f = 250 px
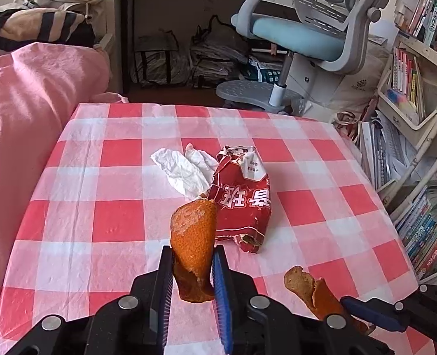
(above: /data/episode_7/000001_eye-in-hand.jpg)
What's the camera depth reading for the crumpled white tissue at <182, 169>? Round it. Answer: roughly 12 inches
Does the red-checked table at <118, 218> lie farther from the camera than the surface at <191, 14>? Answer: nope
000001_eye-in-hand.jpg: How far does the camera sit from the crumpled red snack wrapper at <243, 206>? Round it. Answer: roughly 11 inches
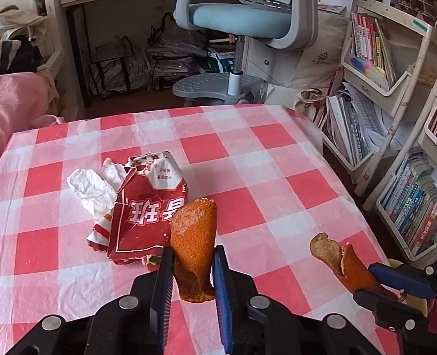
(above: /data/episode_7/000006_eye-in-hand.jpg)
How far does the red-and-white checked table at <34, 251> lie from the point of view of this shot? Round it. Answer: roughly 8 inches
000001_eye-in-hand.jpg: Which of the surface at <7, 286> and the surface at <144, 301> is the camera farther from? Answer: the surface at <7, 286>
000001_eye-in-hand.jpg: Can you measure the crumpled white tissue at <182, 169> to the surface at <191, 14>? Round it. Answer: roughly 57 inches
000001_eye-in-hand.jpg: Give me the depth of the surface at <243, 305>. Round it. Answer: roughly 3 inches
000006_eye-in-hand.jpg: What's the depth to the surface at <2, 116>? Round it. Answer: roughly 13 inches
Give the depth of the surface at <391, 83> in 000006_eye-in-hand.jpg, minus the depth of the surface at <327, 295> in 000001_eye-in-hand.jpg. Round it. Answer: 18 inches
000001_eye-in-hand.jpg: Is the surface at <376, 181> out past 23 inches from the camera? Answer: yep
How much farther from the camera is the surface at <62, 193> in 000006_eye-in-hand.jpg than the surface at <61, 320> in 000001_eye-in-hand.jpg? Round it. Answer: 8 inches
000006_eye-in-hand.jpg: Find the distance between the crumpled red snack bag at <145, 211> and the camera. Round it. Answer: roughly 10 inches
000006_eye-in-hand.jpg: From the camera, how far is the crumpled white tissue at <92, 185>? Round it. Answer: roughly 11 inches
